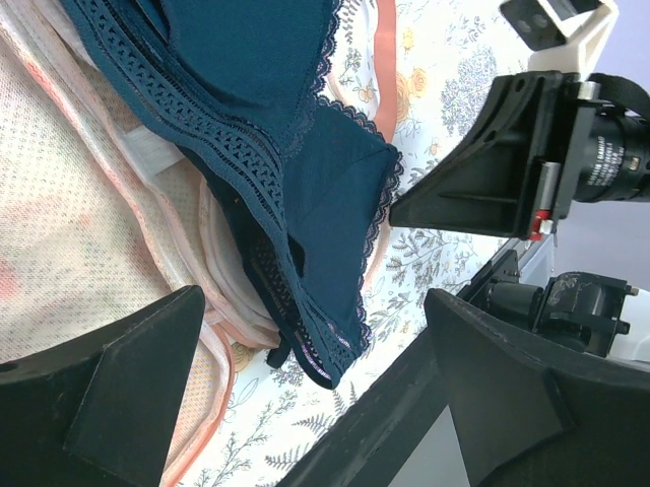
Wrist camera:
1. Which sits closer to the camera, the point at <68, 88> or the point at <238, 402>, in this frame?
the point at <68, 88>
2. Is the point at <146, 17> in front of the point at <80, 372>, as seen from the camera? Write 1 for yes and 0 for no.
0
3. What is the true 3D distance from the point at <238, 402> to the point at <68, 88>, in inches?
7.9 inches
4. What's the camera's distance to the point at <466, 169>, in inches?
9.9 inches
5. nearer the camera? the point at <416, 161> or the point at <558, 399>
the point at <558, 399>
